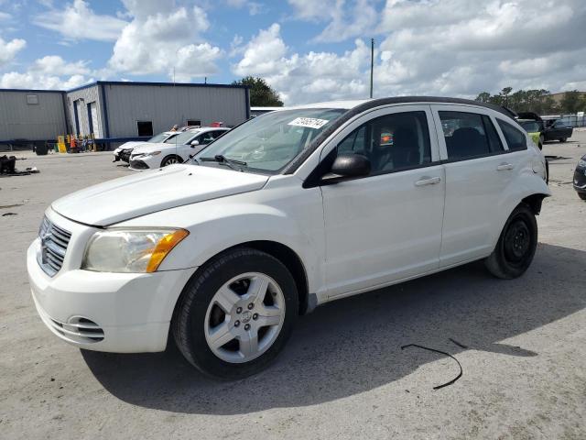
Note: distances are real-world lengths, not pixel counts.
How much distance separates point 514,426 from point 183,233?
6.68 ft

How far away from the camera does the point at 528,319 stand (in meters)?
3.88

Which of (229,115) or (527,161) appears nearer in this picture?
(527,161)

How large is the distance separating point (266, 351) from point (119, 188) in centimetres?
150

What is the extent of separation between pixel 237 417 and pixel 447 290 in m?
2.66

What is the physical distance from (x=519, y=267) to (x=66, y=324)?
410cm

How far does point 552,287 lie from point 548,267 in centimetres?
69

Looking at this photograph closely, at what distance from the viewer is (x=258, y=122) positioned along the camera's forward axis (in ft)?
14.2

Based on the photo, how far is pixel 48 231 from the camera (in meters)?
3.13

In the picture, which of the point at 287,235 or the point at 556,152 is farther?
the point at 556,152

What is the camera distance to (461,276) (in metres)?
4.98

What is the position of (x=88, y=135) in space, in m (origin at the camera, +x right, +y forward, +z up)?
(-16.08, 38.22, 6.65)

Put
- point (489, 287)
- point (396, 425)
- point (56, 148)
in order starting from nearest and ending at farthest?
point (396, 425)
point (489, 287)
point (56, 148)

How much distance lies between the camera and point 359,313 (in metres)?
4.07

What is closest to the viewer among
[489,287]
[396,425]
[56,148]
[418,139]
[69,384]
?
[396,425]

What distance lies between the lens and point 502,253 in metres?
4.65

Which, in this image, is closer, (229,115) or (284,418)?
(284,418)

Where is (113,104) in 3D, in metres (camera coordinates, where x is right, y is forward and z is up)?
(-13.12, 35.47, 8.44)

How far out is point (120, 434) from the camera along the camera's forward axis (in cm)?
252

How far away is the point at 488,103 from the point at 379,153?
1.78 metres

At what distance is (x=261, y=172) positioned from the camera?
3.30 meters

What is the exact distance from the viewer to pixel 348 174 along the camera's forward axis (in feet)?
10.4

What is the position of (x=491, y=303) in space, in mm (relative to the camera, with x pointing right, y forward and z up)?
(1724, 4230, -728)
